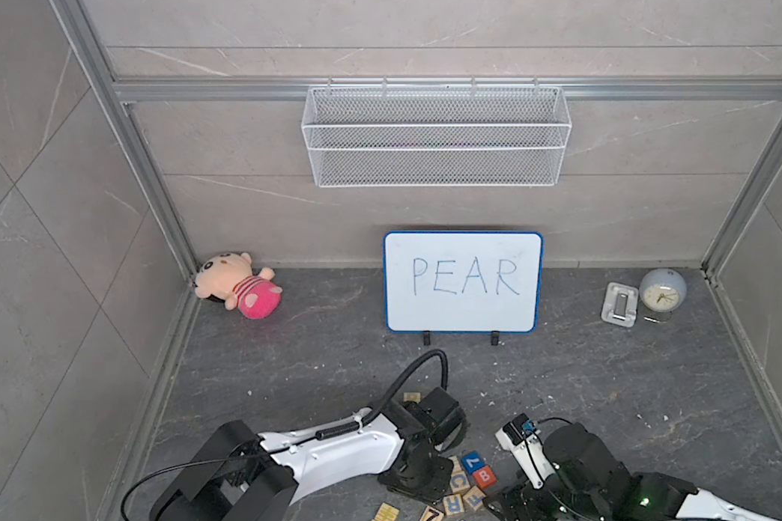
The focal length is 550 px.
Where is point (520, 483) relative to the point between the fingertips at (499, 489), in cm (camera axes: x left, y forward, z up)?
-1.7, -8.9, 3.7
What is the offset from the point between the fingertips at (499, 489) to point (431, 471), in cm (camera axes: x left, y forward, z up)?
10.2, -2.3, 3.3
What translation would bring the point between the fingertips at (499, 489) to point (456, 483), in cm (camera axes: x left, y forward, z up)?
5.9, 9.1, -2.0
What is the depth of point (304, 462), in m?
0.51
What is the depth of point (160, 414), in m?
1.01
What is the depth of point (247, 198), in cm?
112.8
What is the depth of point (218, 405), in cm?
101.3
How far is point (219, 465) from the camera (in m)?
0.48
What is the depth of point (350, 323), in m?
1.13
